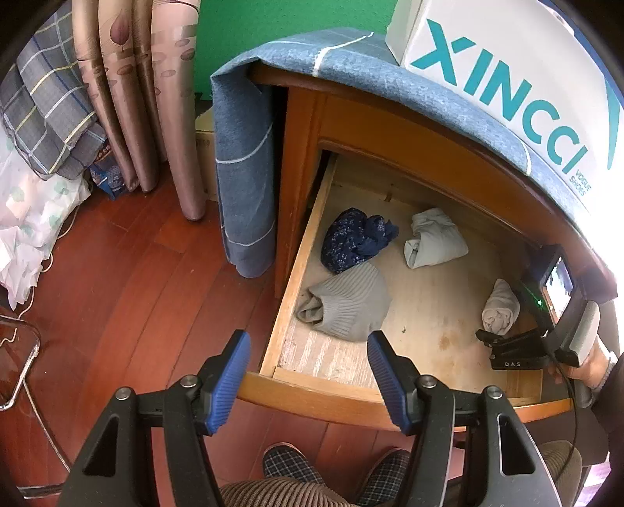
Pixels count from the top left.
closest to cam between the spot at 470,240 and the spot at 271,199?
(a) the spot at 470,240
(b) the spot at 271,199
b
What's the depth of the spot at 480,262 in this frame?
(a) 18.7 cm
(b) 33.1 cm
b
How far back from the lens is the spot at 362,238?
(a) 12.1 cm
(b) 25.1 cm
b
